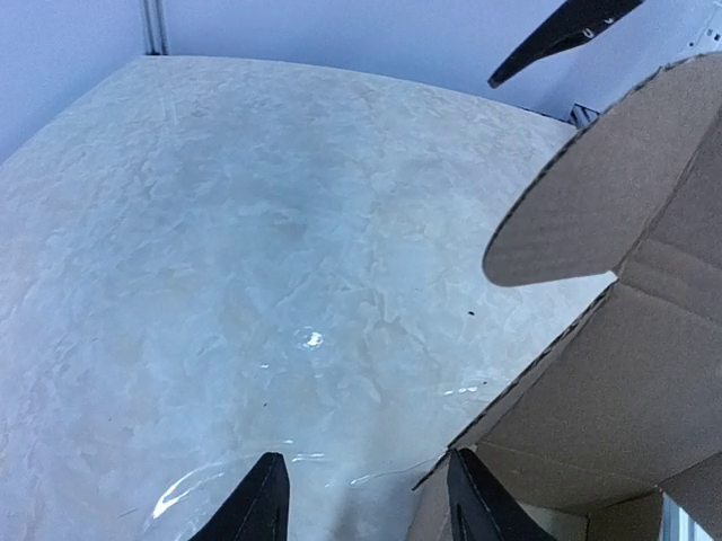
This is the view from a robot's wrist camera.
What's the camera's distance to the point at (305, 207) (mm)? Answer: ~320 mm
Of the point at (426, 20) and the point at (237, 373), which sits deeper in the scene? Answer: the point at (426, 20)
Estimate how far from the lens the point at (49, 449) is. Answer in mm. Answer: ~173 mm
Please report the distance between the lens and the point at (47, 120). Answer in mm. Answer: ~411 mm
I want to know how far the point at (49, 449) is from the point at (305, 207). Answer in mm. Answer: ~261 mm
Does the camera see the point at (209, 24) from a shorter distance than the point at (253, 289)? True or false? Answer: false
